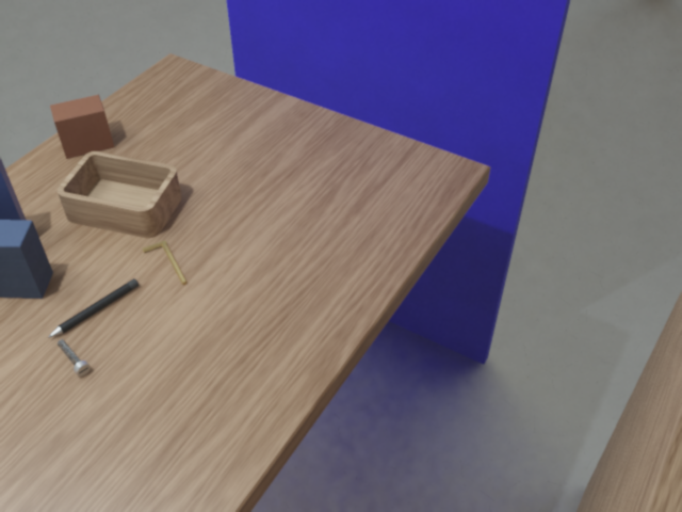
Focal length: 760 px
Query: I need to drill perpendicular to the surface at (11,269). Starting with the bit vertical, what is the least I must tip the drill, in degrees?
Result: 90
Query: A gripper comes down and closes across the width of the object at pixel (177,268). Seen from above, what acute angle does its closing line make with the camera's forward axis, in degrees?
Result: 62
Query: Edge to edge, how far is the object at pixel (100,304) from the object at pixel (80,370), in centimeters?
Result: 1.3
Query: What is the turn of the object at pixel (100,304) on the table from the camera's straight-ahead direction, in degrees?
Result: 45
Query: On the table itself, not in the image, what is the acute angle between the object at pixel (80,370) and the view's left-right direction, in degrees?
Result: 48
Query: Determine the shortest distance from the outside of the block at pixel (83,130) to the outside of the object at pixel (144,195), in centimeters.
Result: 5.5
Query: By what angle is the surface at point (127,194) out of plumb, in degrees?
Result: 90
